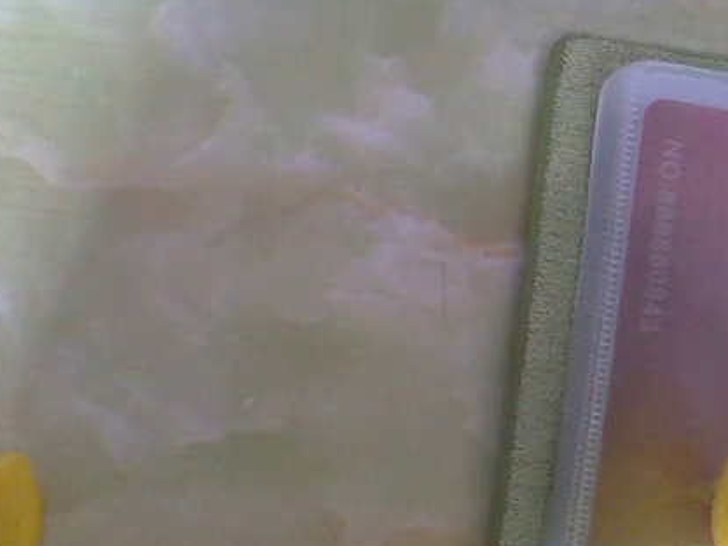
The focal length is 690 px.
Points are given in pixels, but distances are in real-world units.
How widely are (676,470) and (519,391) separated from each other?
1.00 inches

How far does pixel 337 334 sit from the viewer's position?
10.1cm

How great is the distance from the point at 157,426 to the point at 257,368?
16mm

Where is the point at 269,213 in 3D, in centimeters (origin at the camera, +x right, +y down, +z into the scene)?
(-1.4, -0.9, 9.9)

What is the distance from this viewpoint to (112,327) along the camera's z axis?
0.320ft

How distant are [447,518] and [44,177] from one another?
0.250 feet

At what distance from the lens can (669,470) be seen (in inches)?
4.01

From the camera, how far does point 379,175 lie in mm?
101

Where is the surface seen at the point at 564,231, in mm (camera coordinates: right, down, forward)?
(30, -6, 104)

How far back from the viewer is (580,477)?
10.3 centimetres

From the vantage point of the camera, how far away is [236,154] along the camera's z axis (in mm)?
99

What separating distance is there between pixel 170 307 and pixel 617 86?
73 millimetres

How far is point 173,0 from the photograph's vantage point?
0.097 m

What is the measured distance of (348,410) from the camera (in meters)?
0.101

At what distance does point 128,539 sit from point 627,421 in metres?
0.074

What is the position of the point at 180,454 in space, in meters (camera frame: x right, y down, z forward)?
(-0.026, 0.026, 0.099)

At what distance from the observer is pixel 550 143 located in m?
0.103

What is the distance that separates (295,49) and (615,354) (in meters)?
0.065
